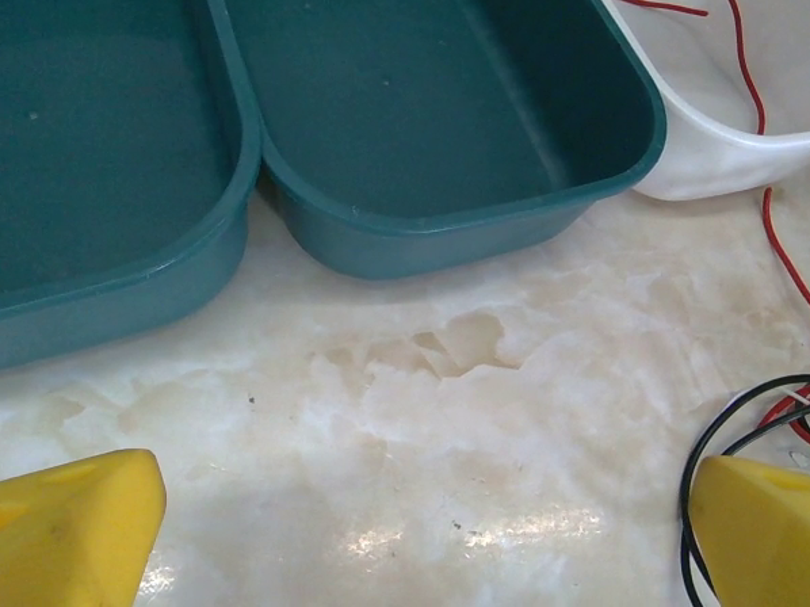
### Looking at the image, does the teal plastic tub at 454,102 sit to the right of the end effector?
yes

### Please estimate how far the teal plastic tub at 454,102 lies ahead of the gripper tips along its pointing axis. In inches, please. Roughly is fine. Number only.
9

